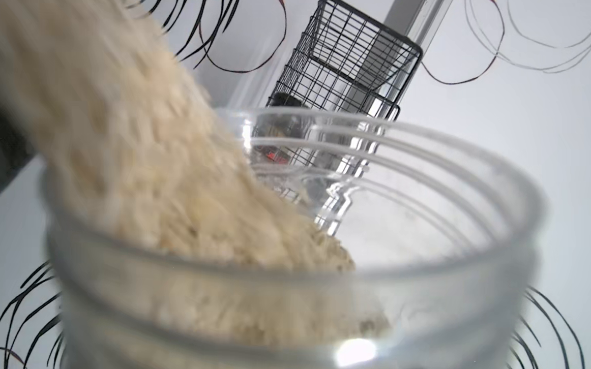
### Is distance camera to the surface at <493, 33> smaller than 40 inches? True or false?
True

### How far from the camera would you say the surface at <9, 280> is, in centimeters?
I'd say 44 centimeters.

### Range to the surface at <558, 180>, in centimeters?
Roughly 47 centimeters.

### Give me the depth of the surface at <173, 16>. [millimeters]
The surface at <173, 16> sits about 435 millimeters away.

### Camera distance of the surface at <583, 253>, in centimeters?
It's 47 centimeters away.

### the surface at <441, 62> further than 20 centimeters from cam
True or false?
True

